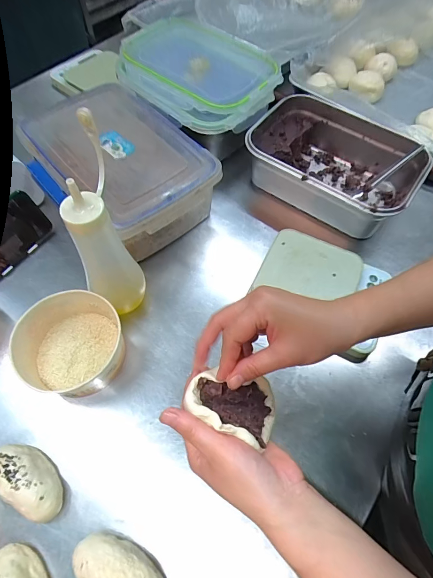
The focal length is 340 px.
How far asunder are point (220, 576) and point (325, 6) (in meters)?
1.362

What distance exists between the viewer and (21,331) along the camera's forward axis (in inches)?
16.97

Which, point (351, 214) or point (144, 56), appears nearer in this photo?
point (351, 214)

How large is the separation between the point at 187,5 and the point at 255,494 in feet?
4.029

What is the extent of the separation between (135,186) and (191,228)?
121 mm

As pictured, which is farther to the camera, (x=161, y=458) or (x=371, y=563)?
(x=161, y=458)

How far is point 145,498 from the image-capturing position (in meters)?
0.403

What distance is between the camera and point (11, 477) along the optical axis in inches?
14.13

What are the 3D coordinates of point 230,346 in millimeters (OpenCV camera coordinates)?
(12, 49, 289)

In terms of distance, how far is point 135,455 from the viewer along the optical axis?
1.397ft

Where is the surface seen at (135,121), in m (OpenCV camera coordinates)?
(-0.139, -0.289, 0.582)

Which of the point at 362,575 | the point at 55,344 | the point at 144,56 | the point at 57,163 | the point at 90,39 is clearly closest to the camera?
the point at 362,575

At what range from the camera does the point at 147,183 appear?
511mm

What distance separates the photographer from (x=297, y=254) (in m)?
0.533

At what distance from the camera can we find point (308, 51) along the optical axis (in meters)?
0.753

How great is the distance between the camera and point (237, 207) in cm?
63.4

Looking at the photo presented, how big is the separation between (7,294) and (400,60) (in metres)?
1.010

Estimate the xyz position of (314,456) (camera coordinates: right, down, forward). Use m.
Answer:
(0.122, 0.208, 0.421)

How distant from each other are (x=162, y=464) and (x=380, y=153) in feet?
2.100

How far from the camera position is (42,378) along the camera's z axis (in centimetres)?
45.3

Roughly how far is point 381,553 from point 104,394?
34.5cm

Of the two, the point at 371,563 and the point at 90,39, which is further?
the point at 90,39

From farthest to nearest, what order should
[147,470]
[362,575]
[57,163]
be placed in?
1. [57,163]
2. [147,470]
3. [362,575]
